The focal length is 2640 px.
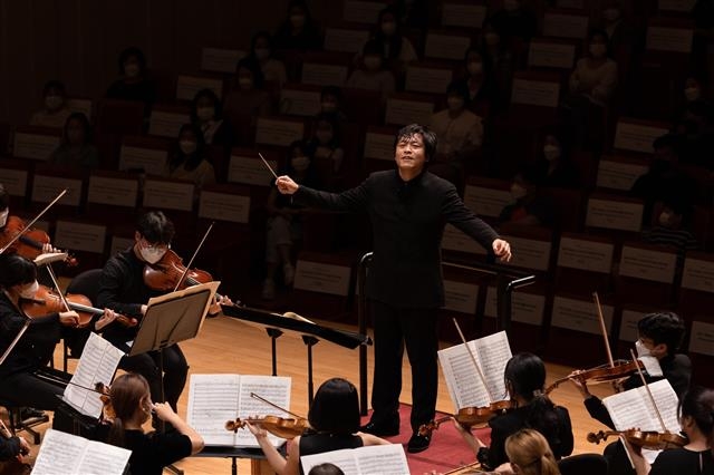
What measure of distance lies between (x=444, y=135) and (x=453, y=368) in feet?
22.3

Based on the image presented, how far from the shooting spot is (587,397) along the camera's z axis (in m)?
8.71

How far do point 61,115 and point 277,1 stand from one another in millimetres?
3787

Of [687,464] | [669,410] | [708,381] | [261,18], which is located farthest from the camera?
[261,18]

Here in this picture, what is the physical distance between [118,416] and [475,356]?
6.76 ft

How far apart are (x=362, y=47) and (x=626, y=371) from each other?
389 inches

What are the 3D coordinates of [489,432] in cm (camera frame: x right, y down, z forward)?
(53, 78, 1060)

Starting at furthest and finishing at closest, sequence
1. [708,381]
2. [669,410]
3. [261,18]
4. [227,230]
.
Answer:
[261,18], [227,230], [708,381], [669,410]

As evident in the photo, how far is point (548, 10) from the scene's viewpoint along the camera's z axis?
718 inches

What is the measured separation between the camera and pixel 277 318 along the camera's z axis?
29.7 feet

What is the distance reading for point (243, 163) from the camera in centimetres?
1592

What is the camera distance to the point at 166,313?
29.2ft

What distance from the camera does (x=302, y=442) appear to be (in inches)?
297

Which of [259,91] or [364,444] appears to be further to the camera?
[259,91]

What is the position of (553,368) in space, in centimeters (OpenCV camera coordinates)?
(101, 67, 1349)

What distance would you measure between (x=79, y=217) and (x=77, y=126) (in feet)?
2.83

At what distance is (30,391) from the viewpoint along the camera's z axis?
9.61 metres

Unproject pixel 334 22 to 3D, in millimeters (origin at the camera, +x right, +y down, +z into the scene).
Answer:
(-170, -1592, 19578)

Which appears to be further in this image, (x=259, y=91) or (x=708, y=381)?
(x=259, y=91)

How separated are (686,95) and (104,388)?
27.0 ft

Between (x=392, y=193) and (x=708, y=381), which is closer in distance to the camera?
(x=392, y=193)

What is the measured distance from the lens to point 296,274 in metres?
14.8

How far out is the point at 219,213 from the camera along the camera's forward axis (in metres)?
15.5
